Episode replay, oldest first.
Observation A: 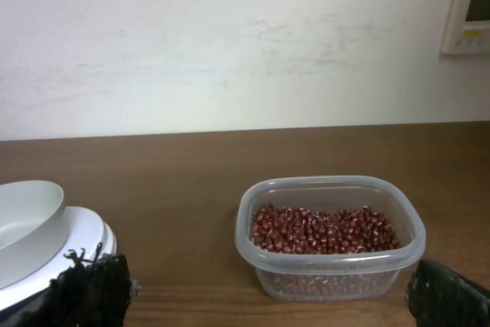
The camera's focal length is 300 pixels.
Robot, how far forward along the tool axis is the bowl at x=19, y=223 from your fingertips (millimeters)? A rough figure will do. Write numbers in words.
One hundred eighty-six millimetres

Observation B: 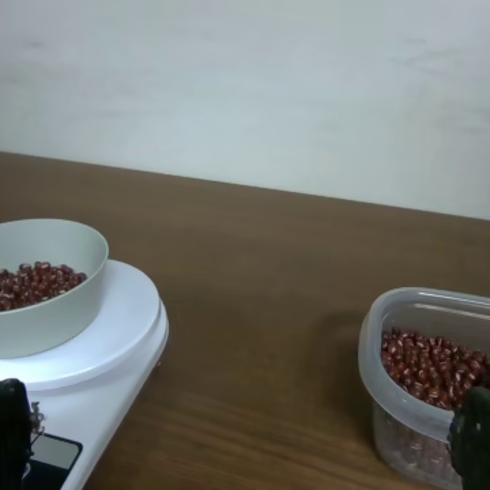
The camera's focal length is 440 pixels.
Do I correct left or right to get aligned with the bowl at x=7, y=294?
Left

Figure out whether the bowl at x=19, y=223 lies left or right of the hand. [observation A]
Left

